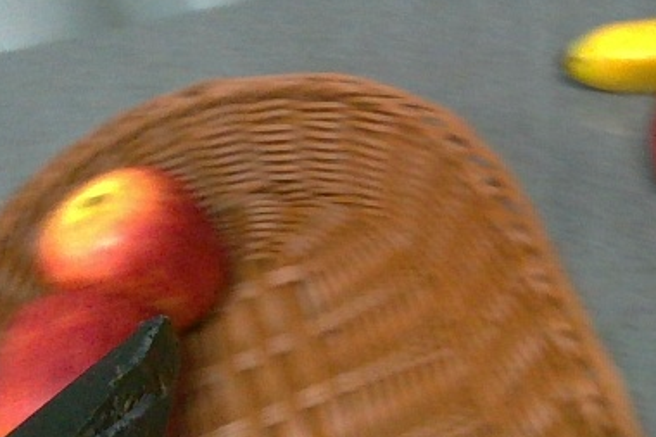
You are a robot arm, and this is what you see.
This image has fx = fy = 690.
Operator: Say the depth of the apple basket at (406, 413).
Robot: ~0.274 m.
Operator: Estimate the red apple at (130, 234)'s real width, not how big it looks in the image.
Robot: ~0.077 m.
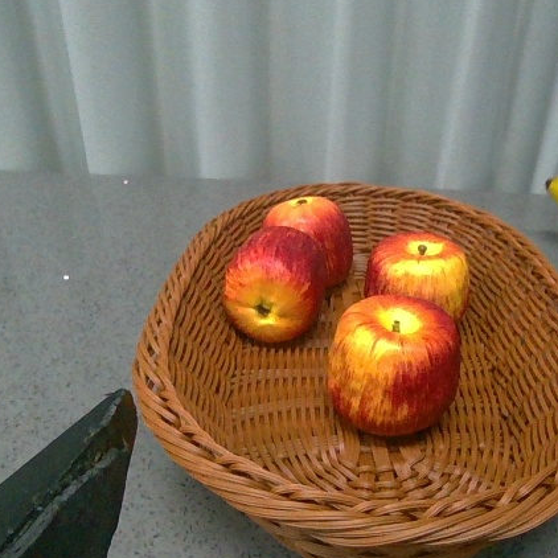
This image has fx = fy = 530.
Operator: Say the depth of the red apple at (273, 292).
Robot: ~0.320 m.
